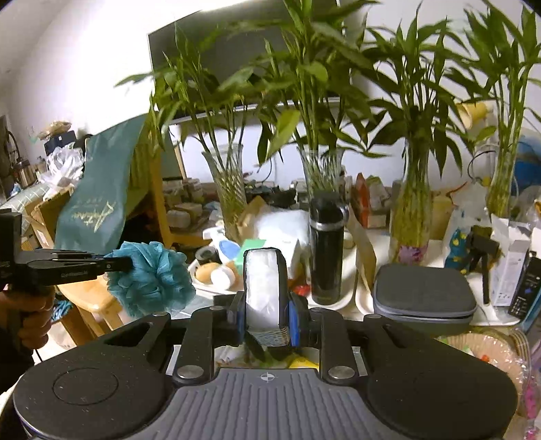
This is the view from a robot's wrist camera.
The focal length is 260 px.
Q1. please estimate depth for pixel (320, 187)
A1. ~56.8 cm.

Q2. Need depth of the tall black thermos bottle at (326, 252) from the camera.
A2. ~47.1 cm.

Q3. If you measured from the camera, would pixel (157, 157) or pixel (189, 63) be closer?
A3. Pixel (189, 63).

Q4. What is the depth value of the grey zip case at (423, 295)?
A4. ~39.9 cm.

